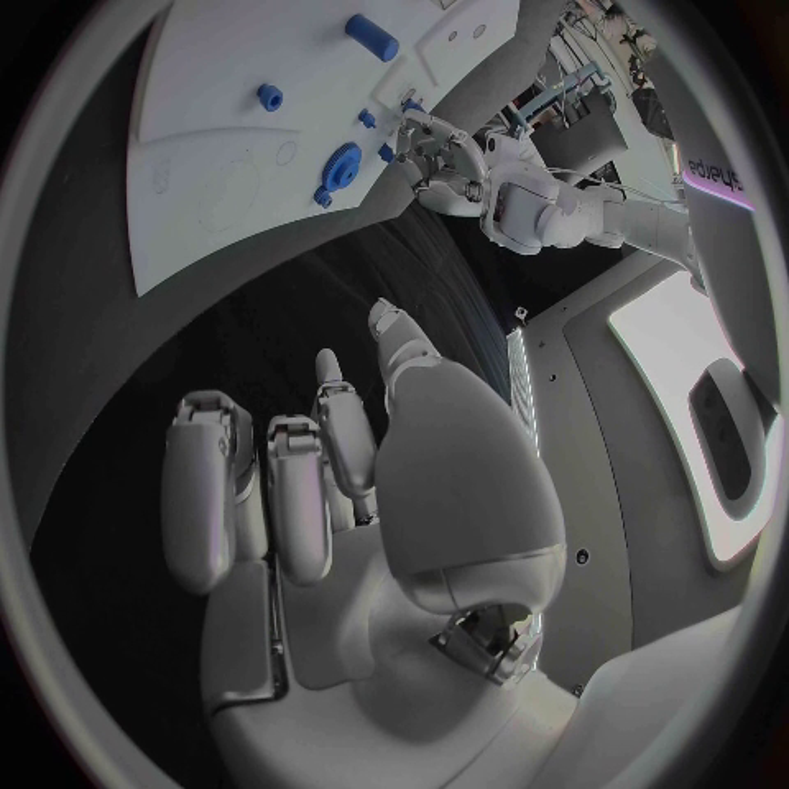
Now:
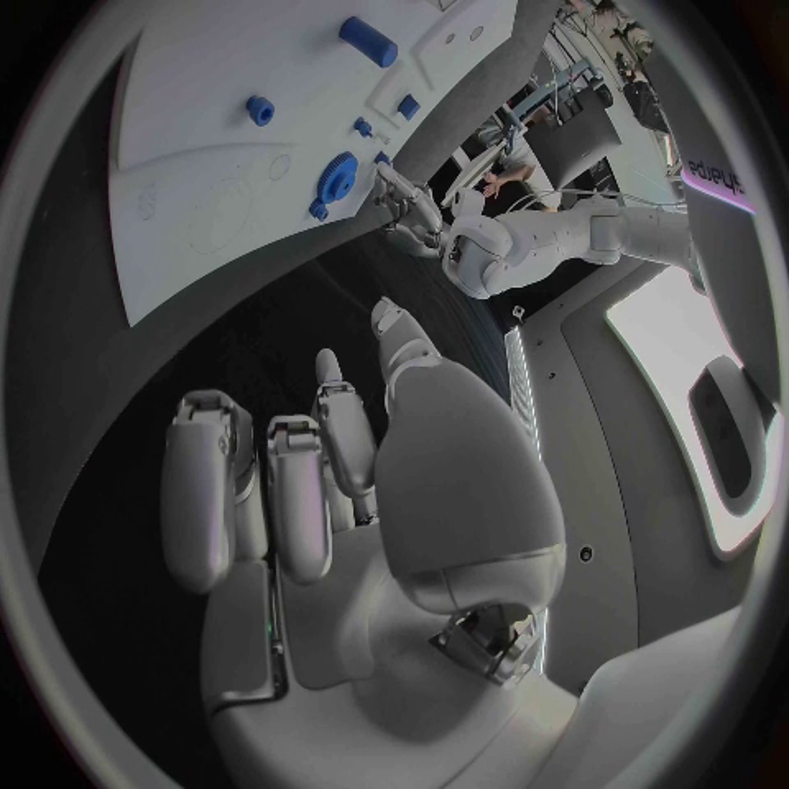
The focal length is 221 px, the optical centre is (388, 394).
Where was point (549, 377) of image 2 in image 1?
[550, 379]
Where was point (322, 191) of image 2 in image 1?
[327, 179]
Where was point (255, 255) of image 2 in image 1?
[260, 238]
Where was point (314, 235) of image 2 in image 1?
[319, 223]
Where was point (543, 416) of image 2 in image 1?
[543, 419]
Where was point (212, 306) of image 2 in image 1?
[218, 285]
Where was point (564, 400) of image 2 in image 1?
[565, 402]
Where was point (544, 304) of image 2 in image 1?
[548, 307]
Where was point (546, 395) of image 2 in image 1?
[547, 397]
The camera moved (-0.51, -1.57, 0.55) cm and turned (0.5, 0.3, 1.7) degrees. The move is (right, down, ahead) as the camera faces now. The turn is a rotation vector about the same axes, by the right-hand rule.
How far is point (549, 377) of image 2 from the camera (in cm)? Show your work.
Match in image 1: (550, 379)
Lens distortion: too large to triangulate
Depth ≈ 186.7 cm
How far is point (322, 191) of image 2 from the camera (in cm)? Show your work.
Match in image 1: (327, 179)
Lens distortion: too large to triangulate
Depth ≈ 21.2 cm
